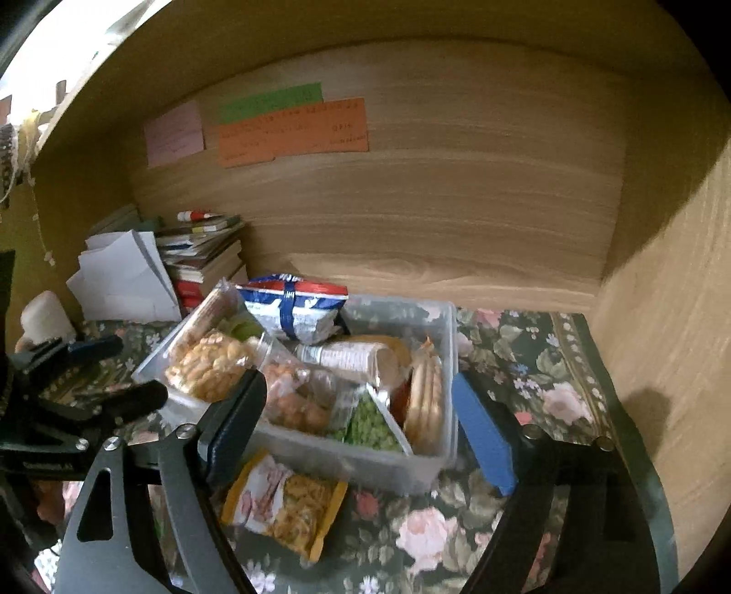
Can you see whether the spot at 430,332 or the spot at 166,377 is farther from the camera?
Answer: The spot at 430,332
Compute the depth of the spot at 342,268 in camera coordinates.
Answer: About 37.8 centimetres
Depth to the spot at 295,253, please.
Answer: About 38.5 centimetres
